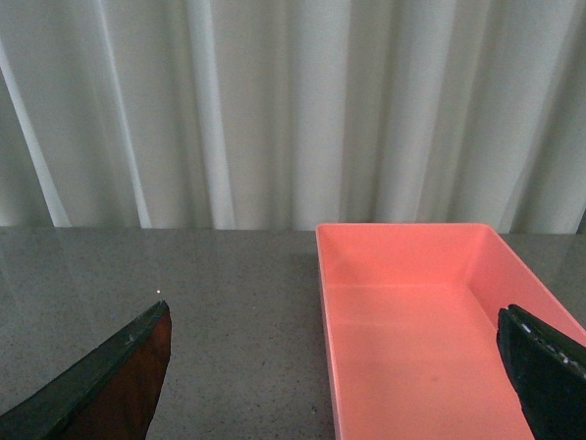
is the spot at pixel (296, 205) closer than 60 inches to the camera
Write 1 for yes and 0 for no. 1
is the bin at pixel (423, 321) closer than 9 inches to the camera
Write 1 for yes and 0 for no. 0
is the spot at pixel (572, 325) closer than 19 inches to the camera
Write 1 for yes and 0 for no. 1
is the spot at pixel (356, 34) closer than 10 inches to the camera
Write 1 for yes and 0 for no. 0
